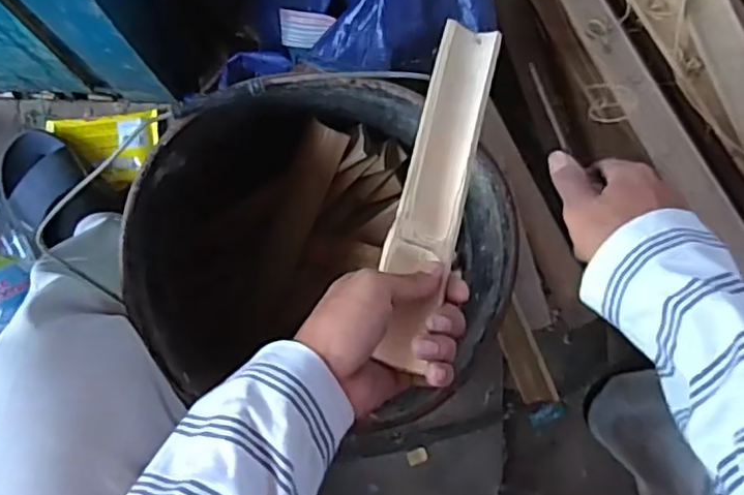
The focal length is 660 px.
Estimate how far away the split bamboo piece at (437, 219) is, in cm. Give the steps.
Opposite edges: (478, 33), (388, 365)
Physical size: about 25.5 cm
Size in the image = sqrt((478 - 388)^2 + (365 - 33)^2) = 344 px
Distance from the camera = focal length * physical size / size in the image = 660 * 25.5 / 344 = 48.9 cm
